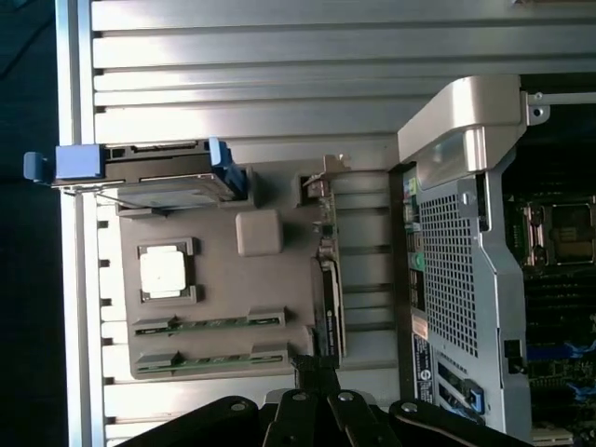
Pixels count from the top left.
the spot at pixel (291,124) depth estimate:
387 mm
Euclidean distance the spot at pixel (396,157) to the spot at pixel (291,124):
117 mm
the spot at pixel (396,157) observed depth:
343 mm
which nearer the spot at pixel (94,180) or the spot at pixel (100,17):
The spot at pixel (94,180)
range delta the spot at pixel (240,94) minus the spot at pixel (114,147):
162 mm
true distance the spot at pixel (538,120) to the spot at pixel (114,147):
261 mm
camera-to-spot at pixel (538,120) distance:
222 mm
